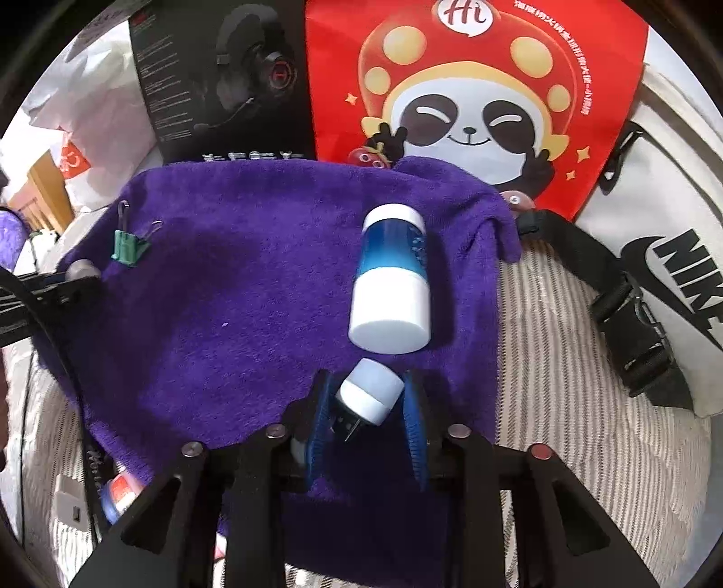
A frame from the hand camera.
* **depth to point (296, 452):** 0.068 meters
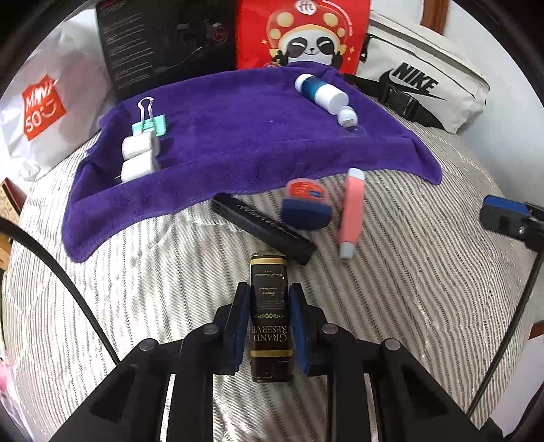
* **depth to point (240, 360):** 0.074 meters
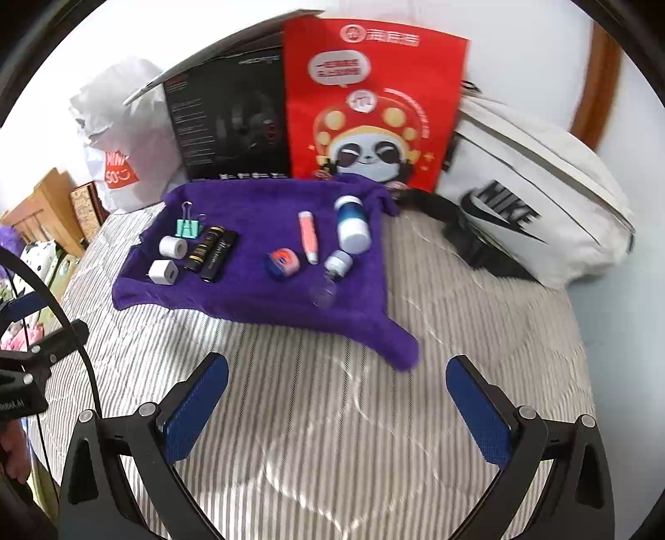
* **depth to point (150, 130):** 0.278 meters
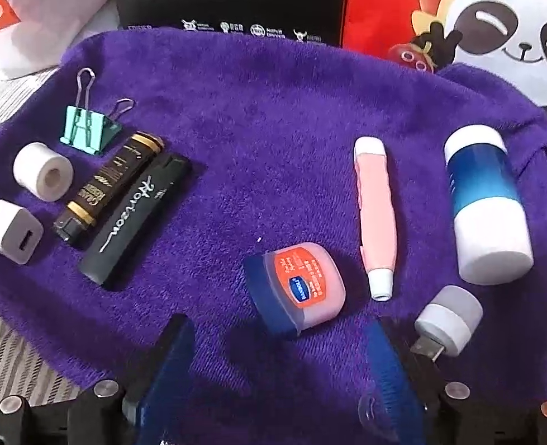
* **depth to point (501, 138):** 0.149 meters
